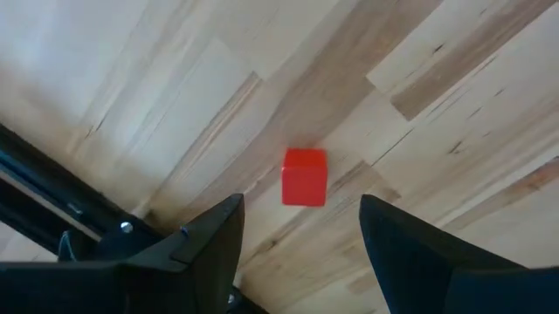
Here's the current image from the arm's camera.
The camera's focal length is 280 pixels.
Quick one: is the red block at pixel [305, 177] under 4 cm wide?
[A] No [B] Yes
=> B
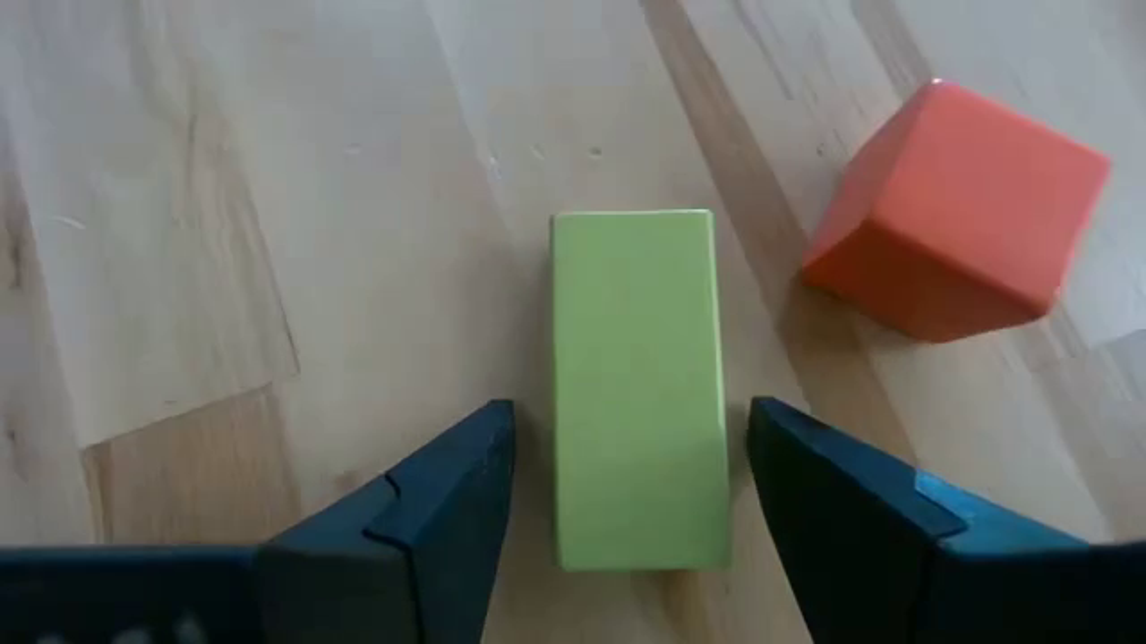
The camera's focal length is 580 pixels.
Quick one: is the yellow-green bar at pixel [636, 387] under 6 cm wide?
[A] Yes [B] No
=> A
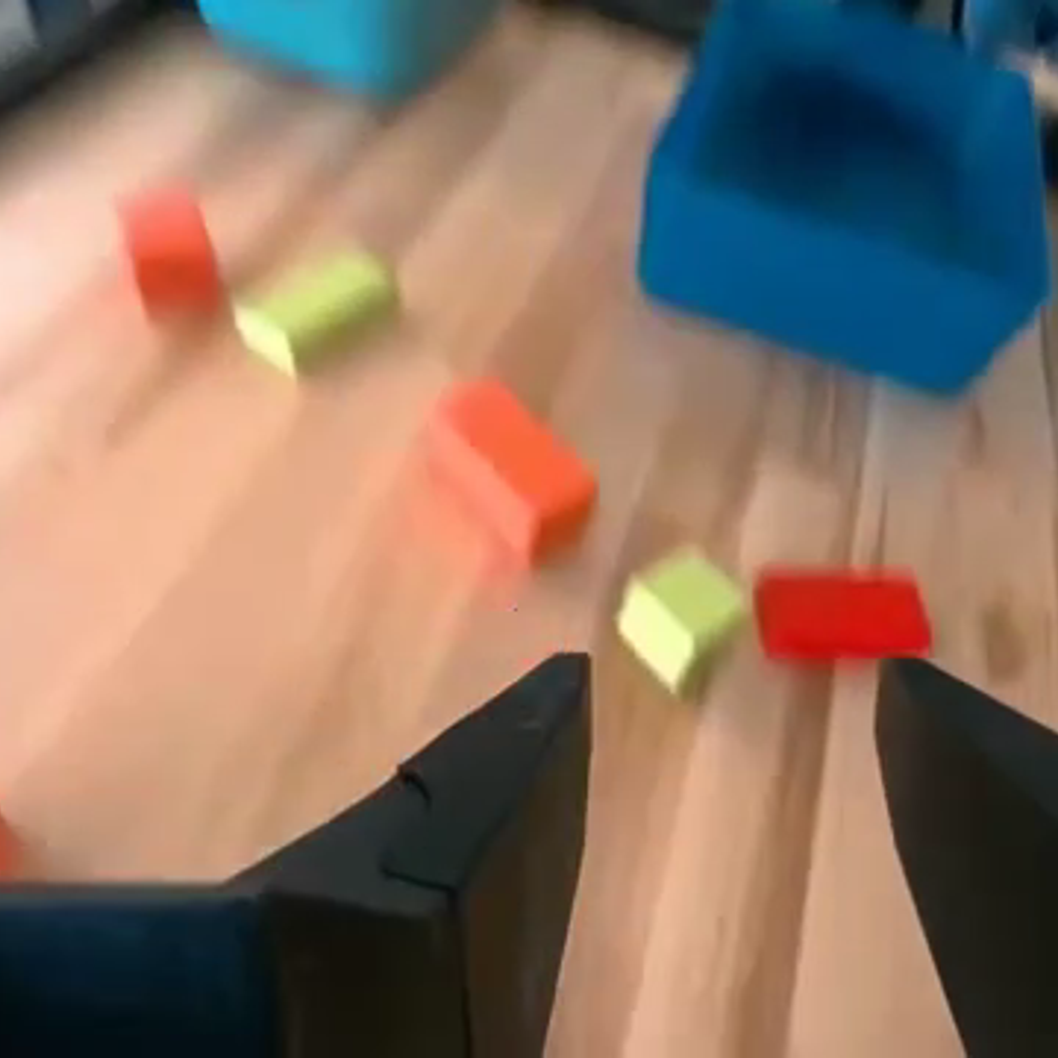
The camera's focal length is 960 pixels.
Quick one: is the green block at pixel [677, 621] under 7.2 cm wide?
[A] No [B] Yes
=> B
